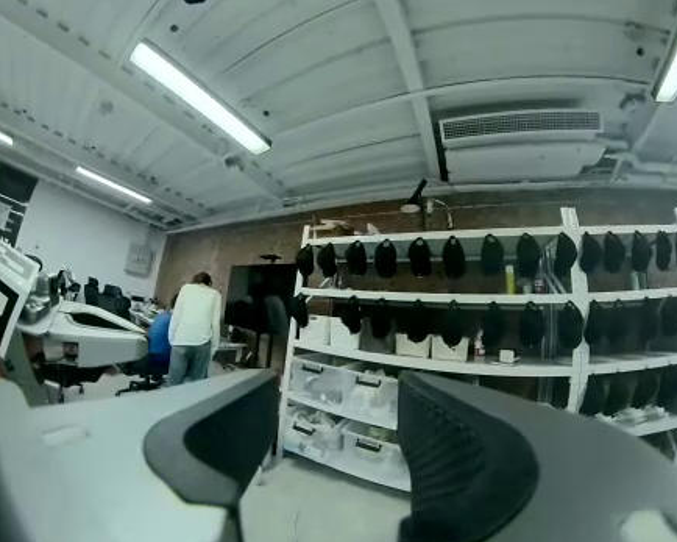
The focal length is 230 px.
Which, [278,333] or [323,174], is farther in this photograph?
[323,174]

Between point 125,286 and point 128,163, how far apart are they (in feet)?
9.296

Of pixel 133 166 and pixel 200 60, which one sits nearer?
pixel 200 60

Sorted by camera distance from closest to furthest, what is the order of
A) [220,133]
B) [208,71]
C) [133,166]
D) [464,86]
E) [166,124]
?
[464,86]
[208,71]
[166,124]
[220,133]
[133,166]

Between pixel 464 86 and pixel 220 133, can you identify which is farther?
pixel 220 133

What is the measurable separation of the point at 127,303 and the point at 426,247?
10.495 feet

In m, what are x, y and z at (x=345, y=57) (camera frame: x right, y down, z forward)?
(0.047, -1.425, 1.230)

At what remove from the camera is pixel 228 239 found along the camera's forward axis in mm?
3707

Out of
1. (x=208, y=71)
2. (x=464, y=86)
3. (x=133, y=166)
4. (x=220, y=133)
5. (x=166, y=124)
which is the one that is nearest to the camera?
(x=464, y=86)

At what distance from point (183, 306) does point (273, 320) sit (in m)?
0.863

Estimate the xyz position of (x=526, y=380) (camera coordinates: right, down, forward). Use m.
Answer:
(1.517, 0.903, 1.522)

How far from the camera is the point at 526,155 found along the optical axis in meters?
1.433

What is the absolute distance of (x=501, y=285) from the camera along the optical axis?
1739 millimetres

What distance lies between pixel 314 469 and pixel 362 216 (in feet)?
8.096

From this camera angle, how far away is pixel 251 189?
3303 millimetres

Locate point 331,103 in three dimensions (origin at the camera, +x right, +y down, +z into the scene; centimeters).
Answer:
(-5.8, -136.0, 166.3)

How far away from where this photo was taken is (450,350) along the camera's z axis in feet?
4.644

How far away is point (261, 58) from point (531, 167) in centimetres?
228.8

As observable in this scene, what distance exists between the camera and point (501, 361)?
122.8 centimetres

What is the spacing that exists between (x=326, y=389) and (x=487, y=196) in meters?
2.224

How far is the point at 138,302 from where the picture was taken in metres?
4.137

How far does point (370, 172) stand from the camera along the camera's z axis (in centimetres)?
259.7

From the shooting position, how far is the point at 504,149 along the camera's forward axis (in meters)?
1.443
